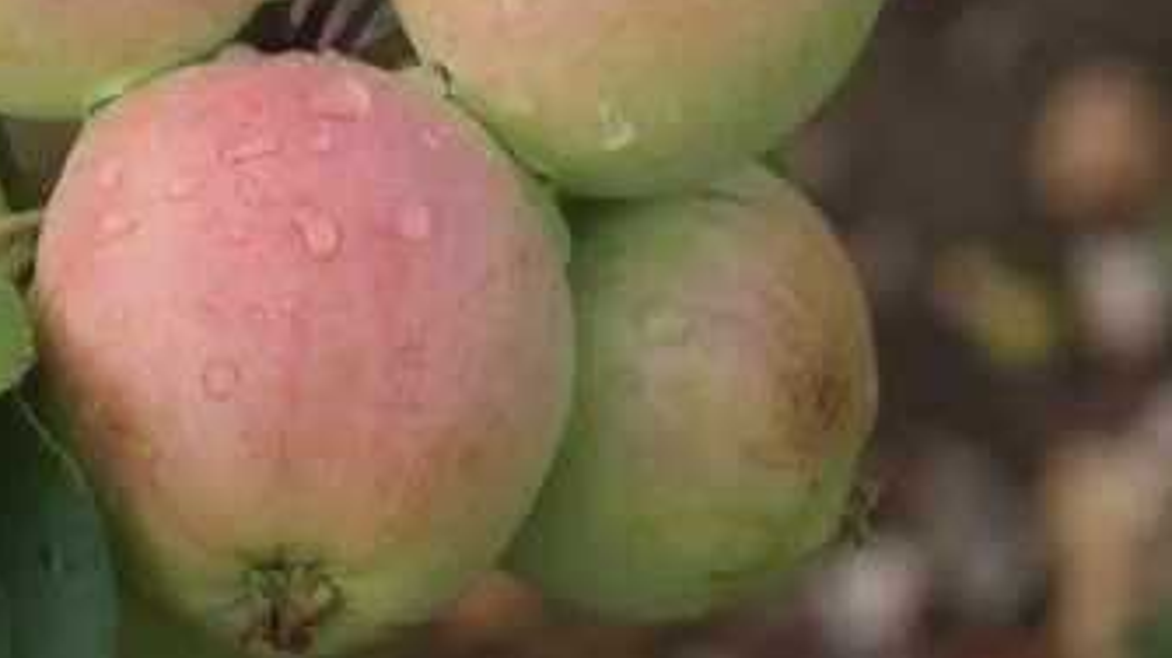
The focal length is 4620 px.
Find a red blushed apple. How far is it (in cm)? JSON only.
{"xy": [306, 348], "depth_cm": 45.8}
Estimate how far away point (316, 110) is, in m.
0.473
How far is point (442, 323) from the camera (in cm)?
46.3
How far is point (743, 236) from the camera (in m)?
0.509
